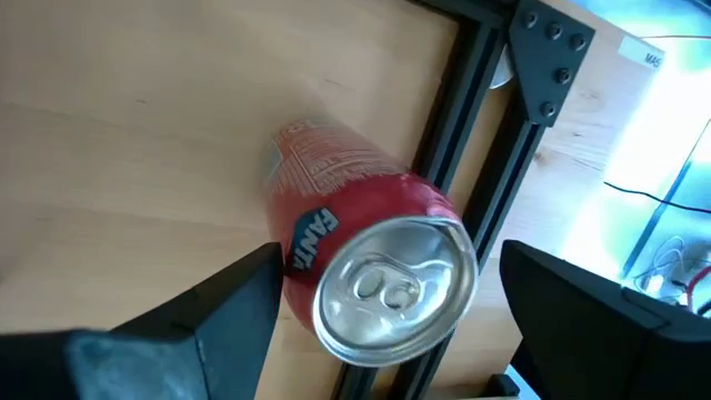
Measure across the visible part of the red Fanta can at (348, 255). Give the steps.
Actual size ≈ 5.7 cm
Opposite edges: (301, 323), (407, 171)
Size in the image = √((407 - 301)² + (323 - 171)²) = 185 px
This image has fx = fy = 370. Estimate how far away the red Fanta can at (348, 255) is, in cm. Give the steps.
Distance from the camera = focal length · actual size / size in the image = 370 · 5.7 / 185 = 11.4 cm
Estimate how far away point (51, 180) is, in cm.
17.4
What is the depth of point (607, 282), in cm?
7.8
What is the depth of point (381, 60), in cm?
20.4
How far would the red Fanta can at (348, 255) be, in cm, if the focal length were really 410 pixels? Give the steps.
Distance from the camera = focal length · actual size / size in the image = 410 · 5.7 / 185 = 12.6 cm
